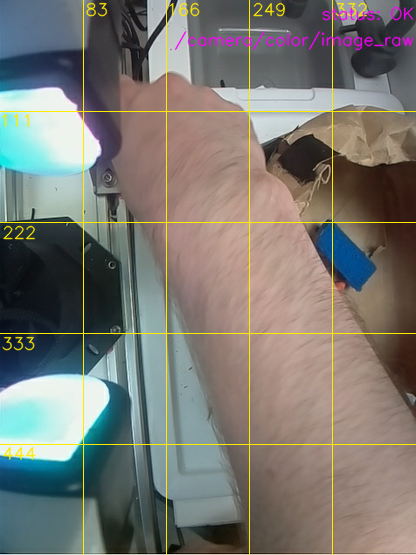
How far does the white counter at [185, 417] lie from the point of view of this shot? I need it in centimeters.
About 28.0 centimetres.
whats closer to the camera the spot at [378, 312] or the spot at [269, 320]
The spot at [269, 320].
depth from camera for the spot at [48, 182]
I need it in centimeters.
About 27.5 centimetres.
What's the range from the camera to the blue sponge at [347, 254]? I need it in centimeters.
About 26.0 centimetres.
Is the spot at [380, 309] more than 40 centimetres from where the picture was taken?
No.
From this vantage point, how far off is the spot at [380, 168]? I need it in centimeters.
About 27.9 centimetres.
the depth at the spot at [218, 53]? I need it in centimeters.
About 29.3 centimetres.
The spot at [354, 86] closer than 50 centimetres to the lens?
Yes.
